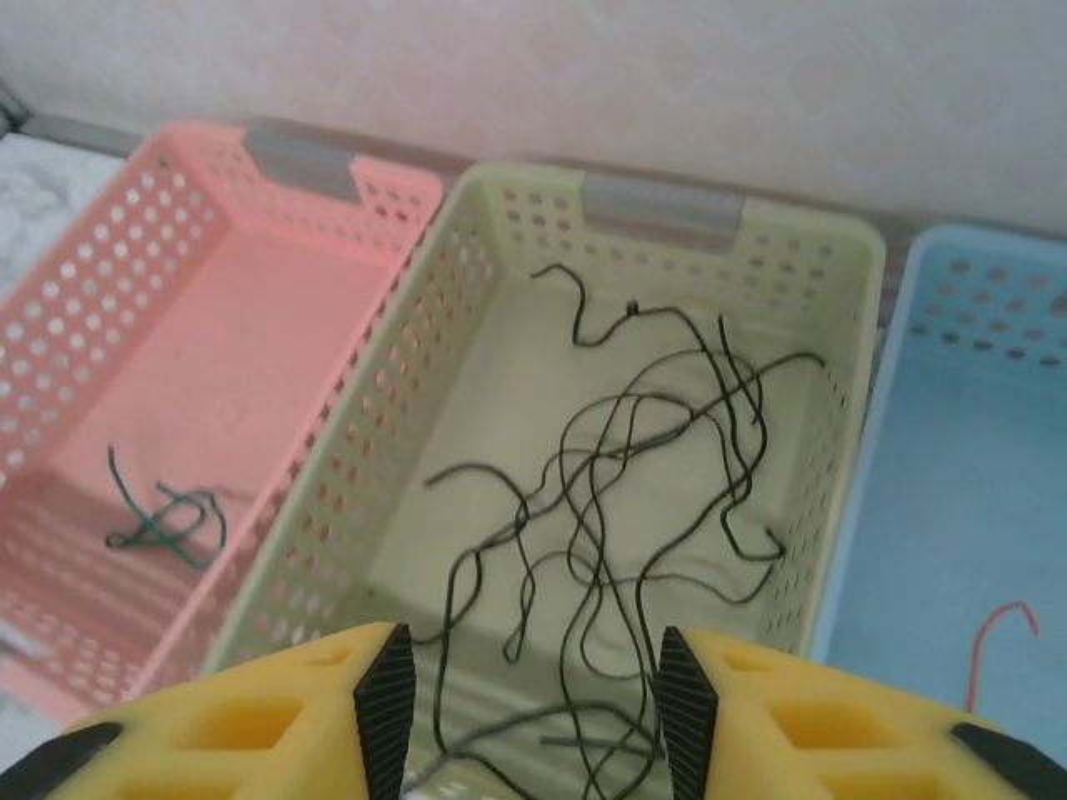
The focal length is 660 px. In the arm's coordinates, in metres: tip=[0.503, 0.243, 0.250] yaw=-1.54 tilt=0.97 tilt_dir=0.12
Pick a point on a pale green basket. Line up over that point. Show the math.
Pale green basket: at (357, 500)
Where the gripper would land: (609, 735)
Gap right in the picture: about -0.115 m
Gap up in the picture: about 0.102 m
Picture right, in the arm's axes = (cos(yaw), sin(yaw)) = (cos(-1.54), sin(-1.54)) = (0.031, -1.000)
Picture up, in the arm's axes = (-sin(yaw), cos(yaw)) = (1.000, 0.031)
Move = gap right * picture right + gap up * picture up = -0.115 * (0.031, -1.000) + 0.102 * (1.000, 0.031) = (0.098, 0.118) m
New position = tip + move = (0.503, 0.243) + (0.098, 0.118) = (0.601, 0.361) m
Distance to move = sqrt(0.098^2 + 0.118^2) = 0.153 m
Lined up before moving (within 0.02 m)? 0.153 >= 0.02, so no
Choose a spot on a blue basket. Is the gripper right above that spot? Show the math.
Blue basket: at (986, 319)
Where the gripper would land: (609, 735)
Gap right in the picture: about 0.185 m
Gap up in the picture: about 0.168 m
Picture right, in the arm's axes = (cos(yaw), sin(yaw)) = (cos(-1.54), sin(-1.54)) = (0.031, -1.000)
Picture up, in the arm's axes = (-sin(yaw), cos(yaw)) = (1.000, 0.031)
Move = gap right * picture right + gap up * picture up = 0.185 * (0.031, -1.000) + 0.168 * (1.000, 0.031) = (0.174, -0.180) m
New position = tip + move = (0.503, 0.243) + (0.174, -0.180) = (0.677, 0.063) m
Distance to move = sqrt(0.174^2 + (-0.180)^2) = 0.250 m
Lined up (within 0.02 m)? 0.250 >= 0.02, so no
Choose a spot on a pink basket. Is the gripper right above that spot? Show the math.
Pink basket: at (99, 284)
Where the gripper would land: (609, 735)
Gap right in the picture: about -0.293 m
Gap up in the picture: about 0.243 m
Picture right, in the arm's axes = (cos(yaw), sin(yaw)) = (cos(-1.54), sin(-1.54)) = (0.031, -1.000)
Picture up, in the arm's axes = (-sin(yaw), cos(yaw)) = (1.000, 0.031)
Move = gap right * picture right + gap up * picture up = -0.293 * (0.031, -1.000) + 0.243 * (1.000, 0.031) = (0.234, 0.301) m
New position = tip + move = (0.503, 0.243) + (0.234, 0.301) = (0.737, 0.544) m
Distance to move = sqrt(0.234^2 + 0.301^2) = 0.381 m
Lined up (within 0.02 m)? 0.381 >= 0.02, so no
